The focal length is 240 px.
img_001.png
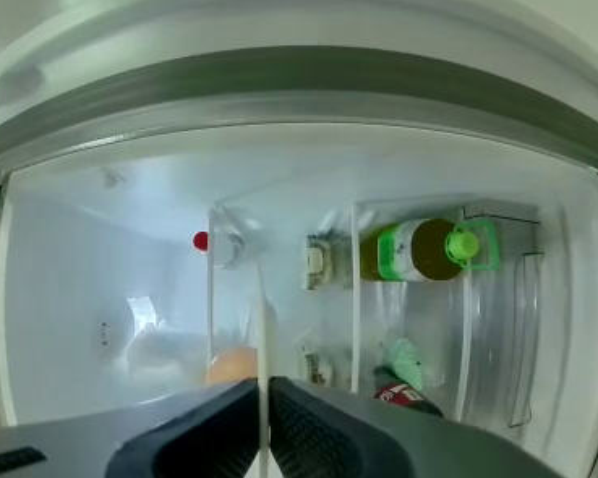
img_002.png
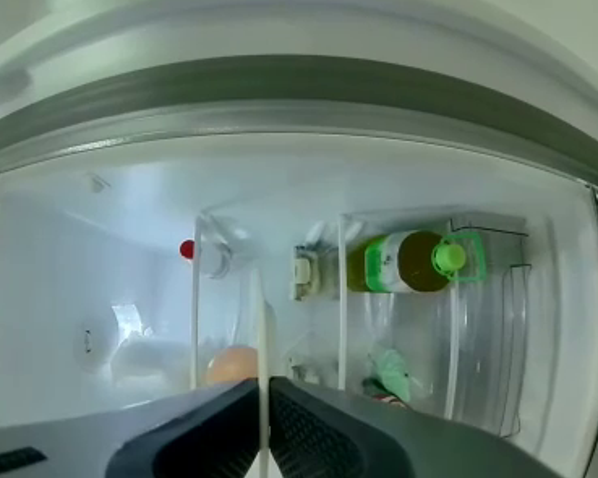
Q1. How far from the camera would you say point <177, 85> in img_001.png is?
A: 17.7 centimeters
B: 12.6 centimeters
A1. B

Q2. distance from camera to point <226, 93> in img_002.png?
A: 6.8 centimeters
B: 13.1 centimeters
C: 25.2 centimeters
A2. B

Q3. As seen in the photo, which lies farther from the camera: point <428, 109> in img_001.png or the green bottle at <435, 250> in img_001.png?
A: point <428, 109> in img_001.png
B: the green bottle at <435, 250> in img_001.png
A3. B

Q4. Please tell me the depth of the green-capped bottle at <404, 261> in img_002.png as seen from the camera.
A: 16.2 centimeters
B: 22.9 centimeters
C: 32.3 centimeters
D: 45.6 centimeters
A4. C

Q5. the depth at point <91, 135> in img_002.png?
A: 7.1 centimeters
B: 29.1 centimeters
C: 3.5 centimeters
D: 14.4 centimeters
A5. D

